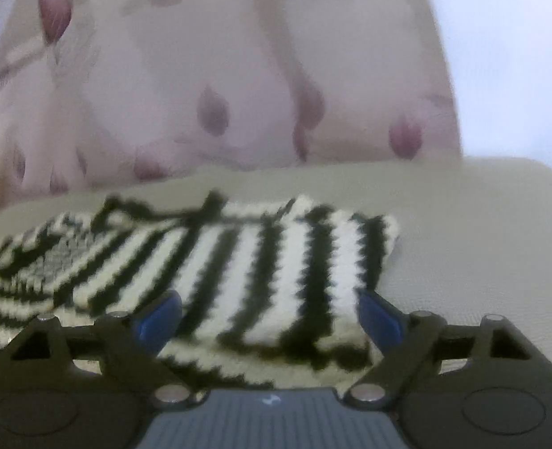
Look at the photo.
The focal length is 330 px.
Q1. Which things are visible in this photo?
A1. A striped cloth, a pale surface, a pinkish patterned fabric behind it, and a dark gripper with blue pads are visible.

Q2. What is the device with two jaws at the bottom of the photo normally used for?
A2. Grasping and holding objects

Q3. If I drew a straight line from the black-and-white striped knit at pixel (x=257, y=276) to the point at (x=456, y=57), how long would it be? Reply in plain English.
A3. Measured point to point, the black-and-white striped knit at pixel (x=257, y=276) and the point at (x=456, y=57) are 44.9 centimetres apart.

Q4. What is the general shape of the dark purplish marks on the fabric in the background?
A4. Roughly oval or teardrop-shaped

